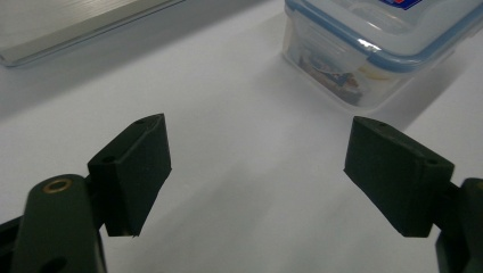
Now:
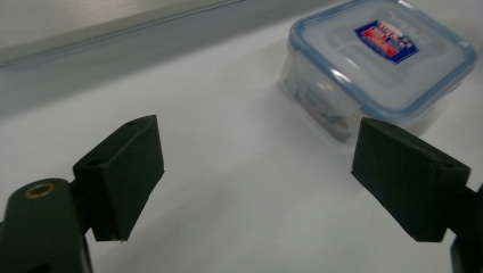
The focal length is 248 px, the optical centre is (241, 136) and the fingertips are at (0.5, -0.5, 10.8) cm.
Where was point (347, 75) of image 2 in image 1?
[350, 28]
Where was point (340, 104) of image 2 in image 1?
[345, 59]
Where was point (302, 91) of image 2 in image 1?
[306, 56]
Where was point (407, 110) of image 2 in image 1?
[422, 54]
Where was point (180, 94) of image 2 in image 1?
[183, 78]
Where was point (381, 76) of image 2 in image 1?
[389, 24]
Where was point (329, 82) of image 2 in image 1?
[332, 38]
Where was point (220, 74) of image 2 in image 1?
[221, 52]
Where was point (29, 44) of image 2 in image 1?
[34, 42]
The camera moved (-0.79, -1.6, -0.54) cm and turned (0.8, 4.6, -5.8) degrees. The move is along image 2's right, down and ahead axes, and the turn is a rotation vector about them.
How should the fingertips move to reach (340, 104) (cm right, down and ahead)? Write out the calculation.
Match in image 1: (345, 59)
Lens distortion: small
Corrected for the turn = (345, 59) rotated by (-0.8, -4.6, 5.8) degrees = (329, 75)
Parallax in y = 75 - 104 = -29 px
Pixels from centre = 75 - 136 = -61 px
Depth = (focal length × move down - pixels from centre × move ahead) / parallax = (248 × (-1.6) - (-61) × (-0.54)) / (-29) = (-396.8 - 32.94) / (-29) = -429.74 / (-29) = 14.8 cm
Right of the camera = (x - centre x) × depth / focal length = (340 - 241) × 14.8 / 248 = 5.9 cm
Down from the camera = (y - centre y) × depth / focal length = (104 - 136) × 14.8 / 248 = -1.9 cm
Offset = (right, down, depth) - fingertips = (5.9, -1.9, 14.8) - (0.5, -0.5, 10.8) = (5.4, -1.4, 4.0) cm
Is that point where the fingertips would close? no
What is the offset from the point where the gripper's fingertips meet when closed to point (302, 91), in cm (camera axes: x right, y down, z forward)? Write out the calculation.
Match in image 1: (306, 56)
Lens distortion: small
Corrected for the turn = (306, 56) rotated by (-0.8, -4.6, 5.8) degrees = (292, 67)
Parallax in y = 67 - 91 = -24 px
Pixels from centre = 67 - 136 = -69 px
Depth = (focal length × move down - pixels from centre × move ahead) / parallax = (248 × (-1.6) - (-69) × (-0.54)) / (-24) = (-396.8 - 37.26) / (-24) = -434.06 / (-24) = 18.1 cm
Right of the camera = (x - centre x) × depth / focal length = (302 - 241) × 18.1 / 248 = 4.5 cm
Down from the camera = (y - centre y) × depth / focal length = (91 - 136) × 18.1 / 248 = -3.3 cm
Offset = (right, down, depth) - fingertips = (4.5, -3.3, 18.1) - (0.5, -0.5, 10.8) = (4.0, -2.8, 7.3) cm
Is that point where the fingertips would close? no
